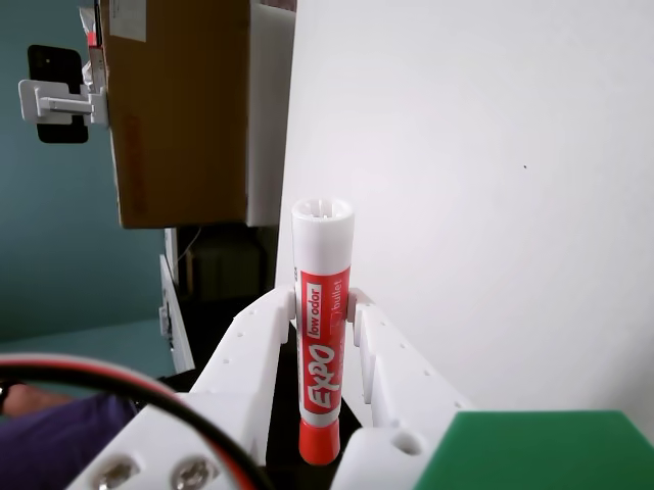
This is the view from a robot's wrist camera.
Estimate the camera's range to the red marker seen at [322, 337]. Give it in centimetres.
about 14.7 cm
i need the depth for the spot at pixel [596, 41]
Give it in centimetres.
about 17.2 cm
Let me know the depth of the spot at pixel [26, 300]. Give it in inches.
about 143.1 in
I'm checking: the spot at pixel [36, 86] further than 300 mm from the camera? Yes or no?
yes
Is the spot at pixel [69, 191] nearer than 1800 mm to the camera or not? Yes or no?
no
